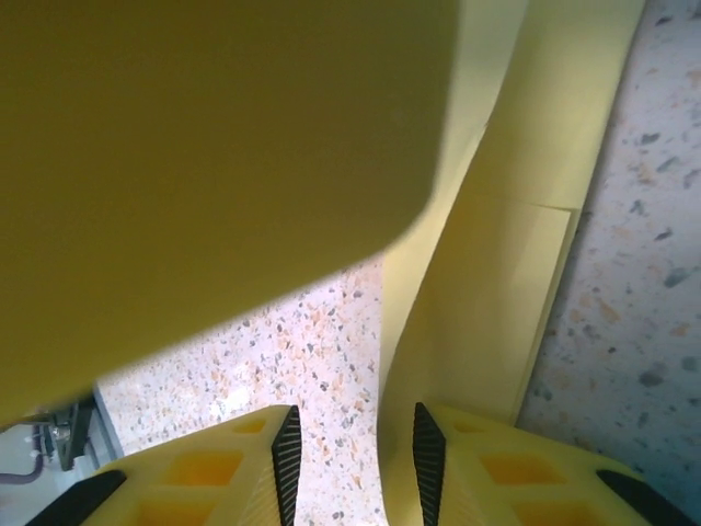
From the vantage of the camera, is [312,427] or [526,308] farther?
[312,427]

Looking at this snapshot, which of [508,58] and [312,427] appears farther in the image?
[312,427]

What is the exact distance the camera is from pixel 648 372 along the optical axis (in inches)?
2.77

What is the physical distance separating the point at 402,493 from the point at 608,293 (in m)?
0.067

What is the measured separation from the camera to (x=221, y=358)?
169mm

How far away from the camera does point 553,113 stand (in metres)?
0.080

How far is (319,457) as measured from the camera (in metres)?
0.127

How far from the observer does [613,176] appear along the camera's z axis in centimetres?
7.5

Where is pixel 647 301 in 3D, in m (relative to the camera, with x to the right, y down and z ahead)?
(0.049, 0.006, 0.071)

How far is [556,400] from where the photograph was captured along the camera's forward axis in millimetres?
80

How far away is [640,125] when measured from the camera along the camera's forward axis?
72 millimetres

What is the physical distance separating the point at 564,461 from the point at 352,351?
0.063 metres

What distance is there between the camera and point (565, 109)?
79 mm

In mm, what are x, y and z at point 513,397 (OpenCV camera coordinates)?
(33, 26, 86)

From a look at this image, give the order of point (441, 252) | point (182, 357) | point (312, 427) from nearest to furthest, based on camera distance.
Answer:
point (441, 252), point (312, 427), point (182, 357)

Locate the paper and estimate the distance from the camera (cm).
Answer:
(482, 307), 9.1 cm

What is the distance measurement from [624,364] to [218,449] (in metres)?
0.070

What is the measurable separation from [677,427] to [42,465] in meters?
0.459
